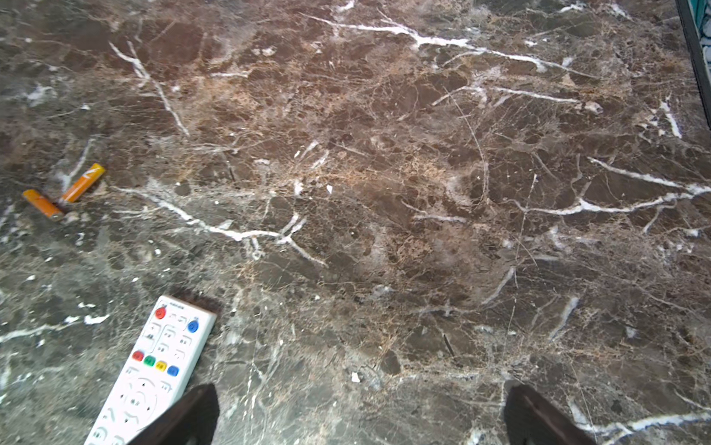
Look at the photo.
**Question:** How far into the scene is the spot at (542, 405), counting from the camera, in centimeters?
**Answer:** 7.6

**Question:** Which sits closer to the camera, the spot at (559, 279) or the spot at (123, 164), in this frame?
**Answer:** spot at (559, 279)

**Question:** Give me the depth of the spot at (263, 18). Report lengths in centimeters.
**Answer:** 35.7

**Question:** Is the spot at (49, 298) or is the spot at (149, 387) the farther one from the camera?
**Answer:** spot at (49, 298)

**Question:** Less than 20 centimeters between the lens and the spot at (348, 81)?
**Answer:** no

